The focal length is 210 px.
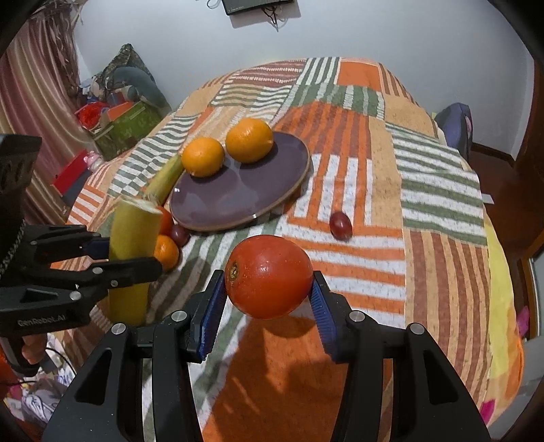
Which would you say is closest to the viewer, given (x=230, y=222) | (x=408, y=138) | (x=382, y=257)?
(x=382, y=257)

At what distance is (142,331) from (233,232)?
0.476ft

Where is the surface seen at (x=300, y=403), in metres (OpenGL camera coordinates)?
(0.023, -0.119, -0.102)

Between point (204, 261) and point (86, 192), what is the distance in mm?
411

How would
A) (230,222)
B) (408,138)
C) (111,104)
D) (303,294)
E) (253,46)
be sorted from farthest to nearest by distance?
(111,104)
(253,46)
(408,138)
(230,222)
(303,294)

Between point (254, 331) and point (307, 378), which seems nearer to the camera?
point (307, 378)

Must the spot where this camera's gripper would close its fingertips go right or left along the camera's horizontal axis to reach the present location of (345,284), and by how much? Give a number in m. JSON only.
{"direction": "right", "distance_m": 0.061}

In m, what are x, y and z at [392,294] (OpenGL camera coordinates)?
(0.098, -0.053, -0.136)

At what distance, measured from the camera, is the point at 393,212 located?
18.4 centimetres

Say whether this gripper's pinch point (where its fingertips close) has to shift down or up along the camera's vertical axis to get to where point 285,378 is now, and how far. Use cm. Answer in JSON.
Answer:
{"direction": "down", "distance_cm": 6.7}

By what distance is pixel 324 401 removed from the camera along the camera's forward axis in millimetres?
101

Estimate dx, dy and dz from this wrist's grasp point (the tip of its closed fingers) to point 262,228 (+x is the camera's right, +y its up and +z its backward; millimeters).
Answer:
(-5, 33, -73)

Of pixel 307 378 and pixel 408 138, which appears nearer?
pixel 307 378

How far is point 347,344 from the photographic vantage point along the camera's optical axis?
0.063 metres

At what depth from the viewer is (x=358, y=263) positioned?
162mm

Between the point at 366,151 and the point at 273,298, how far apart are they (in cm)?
24.0

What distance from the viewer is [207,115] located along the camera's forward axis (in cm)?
43.9

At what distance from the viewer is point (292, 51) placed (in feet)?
3.050

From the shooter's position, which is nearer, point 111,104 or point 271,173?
point 271,173

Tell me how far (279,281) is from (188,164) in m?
0.245

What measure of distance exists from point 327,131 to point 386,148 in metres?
0.098

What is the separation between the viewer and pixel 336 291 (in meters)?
0.149

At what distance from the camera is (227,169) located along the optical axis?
0.293m

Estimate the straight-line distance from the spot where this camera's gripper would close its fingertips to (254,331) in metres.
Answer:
0.043

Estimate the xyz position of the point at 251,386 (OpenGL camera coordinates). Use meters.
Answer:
(-0.010, -0.109, -0.112)

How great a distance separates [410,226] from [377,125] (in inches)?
9.78

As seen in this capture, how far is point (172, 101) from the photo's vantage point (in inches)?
53.08
